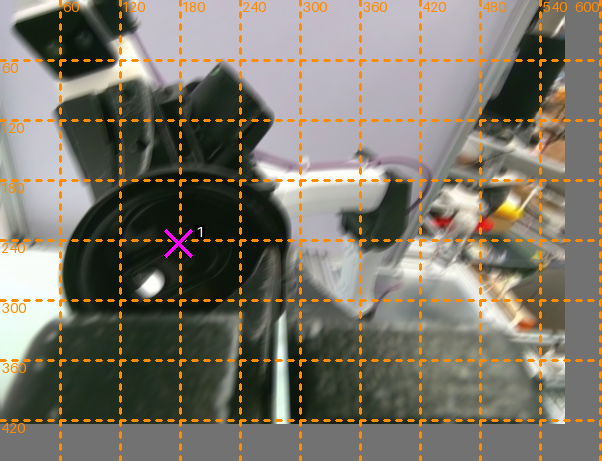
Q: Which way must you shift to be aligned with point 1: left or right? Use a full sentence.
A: Point 1 lies to the gripper's left.
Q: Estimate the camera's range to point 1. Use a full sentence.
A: Point 1 lies at roughly 14.7 cm from the camera.
